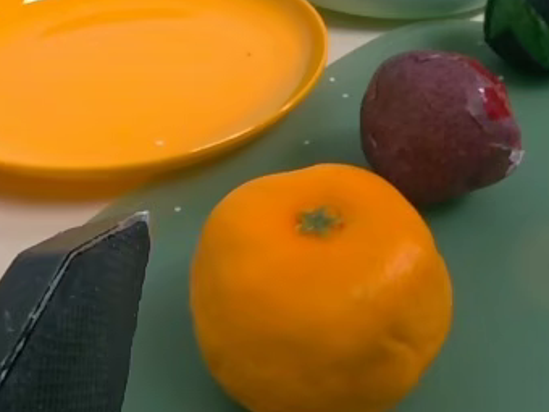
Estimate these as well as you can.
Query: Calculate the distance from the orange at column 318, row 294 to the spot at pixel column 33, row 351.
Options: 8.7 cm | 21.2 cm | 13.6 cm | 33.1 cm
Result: 8.7 cm
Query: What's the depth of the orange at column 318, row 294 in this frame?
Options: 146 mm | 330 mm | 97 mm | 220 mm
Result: 146 mm
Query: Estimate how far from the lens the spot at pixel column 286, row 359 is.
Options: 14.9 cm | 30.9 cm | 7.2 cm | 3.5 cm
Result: 14.9 cm
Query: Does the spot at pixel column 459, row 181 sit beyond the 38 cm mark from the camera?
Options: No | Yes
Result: No
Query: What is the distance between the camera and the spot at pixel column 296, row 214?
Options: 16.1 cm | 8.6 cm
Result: 16.1 cm
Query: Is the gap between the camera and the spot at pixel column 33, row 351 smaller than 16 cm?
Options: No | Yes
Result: Yes
